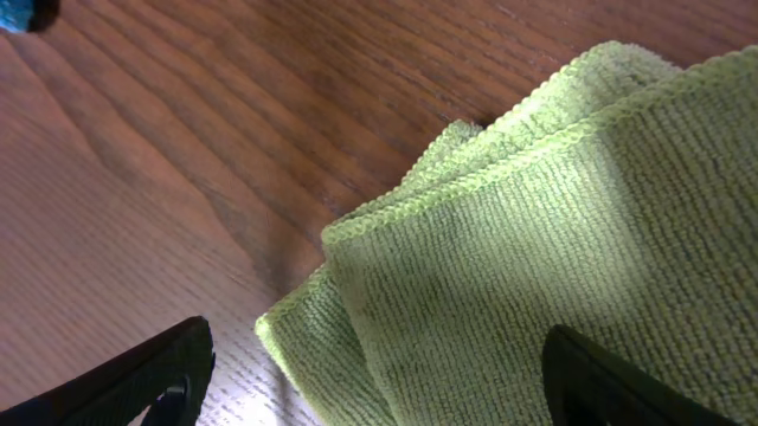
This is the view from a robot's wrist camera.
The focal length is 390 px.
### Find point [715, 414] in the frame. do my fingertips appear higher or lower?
higher

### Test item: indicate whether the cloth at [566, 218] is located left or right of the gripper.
right

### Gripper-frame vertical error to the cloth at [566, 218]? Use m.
up: 0.027 meters

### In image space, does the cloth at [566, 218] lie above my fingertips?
yes

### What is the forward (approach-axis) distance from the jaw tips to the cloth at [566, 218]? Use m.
approx. 0.020 meters

